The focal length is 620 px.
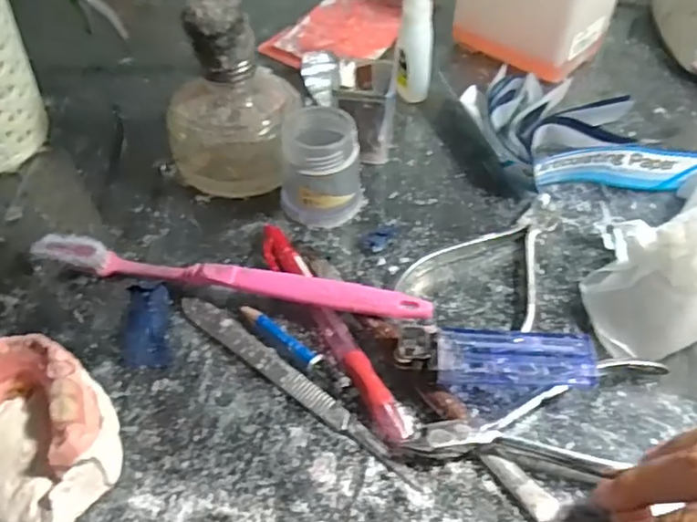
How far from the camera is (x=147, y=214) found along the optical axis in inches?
13.57

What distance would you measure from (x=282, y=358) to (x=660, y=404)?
166 mm

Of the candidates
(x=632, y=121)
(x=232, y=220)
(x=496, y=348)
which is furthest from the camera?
(x=632, y=121)

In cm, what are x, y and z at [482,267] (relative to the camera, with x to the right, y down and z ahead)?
(6.8, 0.4, 31.9)

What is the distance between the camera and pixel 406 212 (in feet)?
1.13

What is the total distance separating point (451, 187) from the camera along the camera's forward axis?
35.8 cm

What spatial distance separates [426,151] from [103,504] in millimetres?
256

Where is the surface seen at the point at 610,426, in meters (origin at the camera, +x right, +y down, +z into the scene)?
(0.110, 0.070, 0.262)

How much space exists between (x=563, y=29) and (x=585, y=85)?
0.05m

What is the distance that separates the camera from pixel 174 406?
0.879 ft

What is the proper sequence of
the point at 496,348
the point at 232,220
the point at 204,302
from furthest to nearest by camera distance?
the point at 232,220
the point at 204,302
the point at 496,348

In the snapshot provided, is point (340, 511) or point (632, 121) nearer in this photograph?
point (340, 511)

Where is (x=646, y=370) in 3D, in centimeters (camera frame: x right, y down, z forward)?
(13.2, 4.8, 27.7)

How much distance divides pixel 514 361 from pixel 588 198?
14.0 cm

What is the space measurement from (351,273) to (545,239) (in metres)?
0.10

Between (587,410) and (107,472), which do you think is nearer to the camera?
(107,472)

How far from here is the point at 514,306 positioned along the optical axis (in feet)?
0.99

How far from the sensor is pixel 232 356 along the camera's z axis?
0.28 meters

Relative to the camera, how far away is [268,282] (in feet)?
0.95

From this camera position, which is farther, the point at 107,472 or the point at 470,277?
the point at 470,277

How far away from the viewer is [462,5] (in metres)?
0.44

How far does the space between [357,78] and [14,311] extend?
22.0 cm

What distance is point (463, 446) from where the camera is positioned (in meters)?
0.24
